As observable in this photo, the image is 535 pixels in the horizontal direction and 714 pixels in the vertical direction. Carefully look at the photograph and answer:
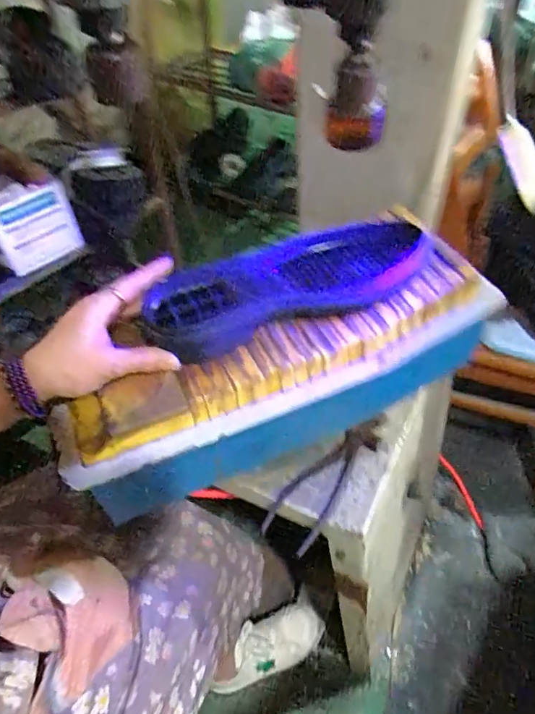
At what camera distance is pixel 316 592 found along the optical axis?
3.181ft

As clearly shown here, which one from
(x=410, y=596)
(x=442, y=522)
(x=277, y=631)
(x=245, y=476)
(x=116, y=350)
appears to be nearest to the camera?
(x=116, y=350)

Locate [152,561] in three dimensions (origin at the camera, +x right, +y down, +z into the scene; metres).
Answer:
(-0.142, 0.256, 0.601)

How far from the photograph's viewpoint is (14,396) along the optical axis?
40.7 centimetres

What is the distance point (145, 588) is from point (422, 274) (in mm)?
452

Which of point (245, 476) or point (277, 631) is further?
point (277, 631)

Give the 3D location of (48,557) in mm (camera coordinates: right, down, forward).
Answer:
(-226, 209, 505)

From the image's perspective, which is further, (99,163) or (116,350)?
(99,163)

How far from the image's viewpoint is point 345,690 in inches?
37.05

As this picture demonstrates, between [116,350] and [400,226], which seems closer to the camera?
[116,350]

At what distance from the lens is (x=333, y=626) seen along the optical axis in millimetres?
929

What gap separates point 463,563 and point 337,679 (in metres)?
0.39

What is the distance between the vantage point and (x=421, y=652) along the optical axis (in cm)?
98.1

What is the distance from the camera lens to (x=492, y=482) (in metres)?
1.20

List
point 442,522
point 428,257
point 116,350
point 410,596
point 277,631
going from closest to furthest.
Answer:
point 116,350 → point 428,257 → point 277,631 → point 410,596 → point 442,522

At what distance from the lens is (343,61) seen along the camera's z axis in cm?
36.0

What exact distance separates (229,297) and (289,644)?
2.471 feet

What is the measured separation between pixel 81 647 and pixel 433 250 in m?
0.50

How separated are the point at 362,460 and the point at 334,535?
0.287 ft

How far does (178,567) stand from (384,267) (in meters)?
0.42

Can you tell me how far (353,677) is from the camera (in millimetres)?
951

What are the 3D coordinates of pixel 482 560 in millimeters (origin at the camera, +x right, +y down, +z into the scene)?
(503, 477, 1104)

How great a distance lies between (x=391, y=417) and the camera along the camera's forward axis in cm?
56.5
